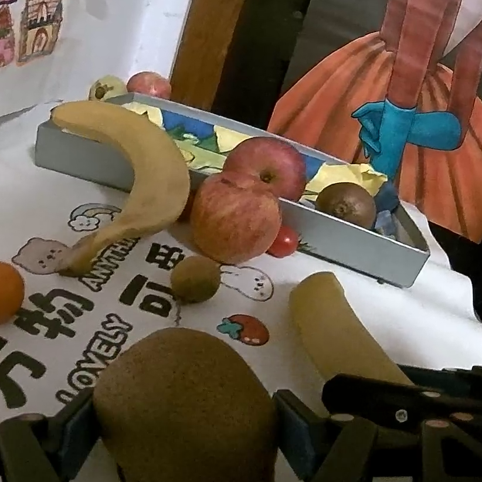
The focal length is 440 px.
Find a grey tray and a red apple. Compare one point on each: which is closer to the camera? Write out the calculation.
Grey tray: at (330, 238), depth ≈ 32.8 cm
Red apple: at (236, 212), depth ≈ 26.6 cm
Depths: 26.6 < 32.8
Closer: red apple
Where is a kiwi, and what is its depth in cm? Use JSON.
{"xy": [346, 202], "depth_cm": 35.5}
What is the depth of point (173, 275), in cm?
24.2
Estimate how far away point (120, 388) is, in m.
0.13
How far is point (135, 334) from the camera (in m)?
0.22
